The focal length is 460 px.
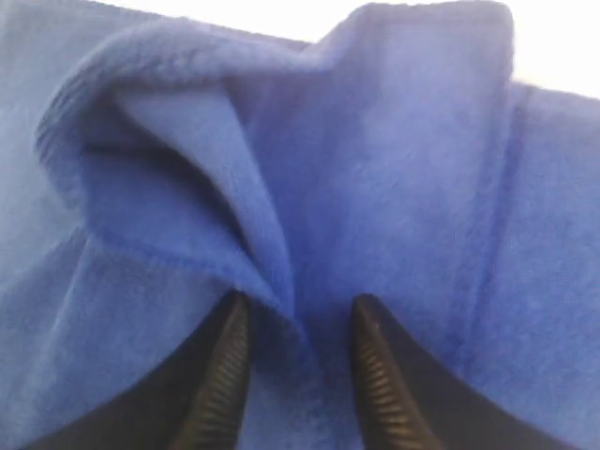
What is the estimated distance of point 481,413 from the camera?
6.9 centimetres

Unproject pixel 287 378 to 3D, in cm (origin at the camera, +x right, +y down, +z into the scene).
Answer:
(-0.3, 4.5, 12.1)

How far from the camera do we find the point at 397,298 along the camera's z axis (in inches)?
4.70

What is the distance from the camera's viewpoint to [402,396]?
2.89 inches

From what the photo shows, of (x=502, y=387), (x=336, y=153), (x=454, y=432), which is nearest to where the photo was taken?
(x=454, y=432)

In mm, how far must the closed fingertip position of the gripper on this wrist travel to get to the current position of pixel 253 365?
16

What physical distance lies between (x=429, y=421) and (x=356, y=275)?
2.35 inches

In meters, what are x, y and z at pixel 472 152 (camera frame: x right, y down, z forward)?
(0.047, -0.014, 0.125)

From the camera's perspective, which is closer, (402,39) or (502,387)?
(502,387)

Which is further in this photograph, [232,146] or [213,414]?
[232,146]

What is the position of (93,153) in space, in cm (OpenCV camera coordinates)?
(-6.0, -1.5, 13.6)

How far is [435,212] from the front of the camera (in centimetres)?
12.4

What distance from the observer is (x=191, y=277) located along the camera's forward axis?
0.137m

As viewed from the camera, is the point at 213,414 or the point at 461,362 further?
the point at 461,362

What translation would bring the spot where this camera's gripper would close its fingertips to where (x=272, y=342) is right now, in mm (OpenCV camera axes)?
(-6, 4, 1)

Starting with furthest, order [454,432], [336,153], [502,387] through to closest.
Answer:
[336,153], [502,387], [454,432]

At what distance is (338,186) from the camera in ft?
0.435

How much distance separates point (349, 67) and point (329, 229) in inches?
1.93

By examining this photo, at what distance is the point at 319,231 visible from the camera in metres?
0.130

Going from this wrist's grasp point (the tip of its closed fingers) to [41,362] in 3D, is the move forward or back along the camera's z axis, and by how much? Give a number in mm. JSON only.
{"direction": "forward", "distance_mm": 27}

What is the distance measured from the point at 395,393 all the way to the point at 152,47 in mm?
103

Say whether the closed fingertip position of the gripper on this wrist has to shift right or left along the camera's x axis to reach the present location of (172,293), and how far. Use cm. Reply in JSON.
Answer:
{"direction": "left", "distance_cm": 3.7}

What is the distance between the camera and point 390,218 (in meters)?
0.126

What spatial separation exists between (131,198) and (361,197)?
65 mm

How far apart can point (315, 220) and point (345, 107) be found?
3.5cm

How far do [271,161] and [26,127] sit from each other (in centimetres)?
10.2

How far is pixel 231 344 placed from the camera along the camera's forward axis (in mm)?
92
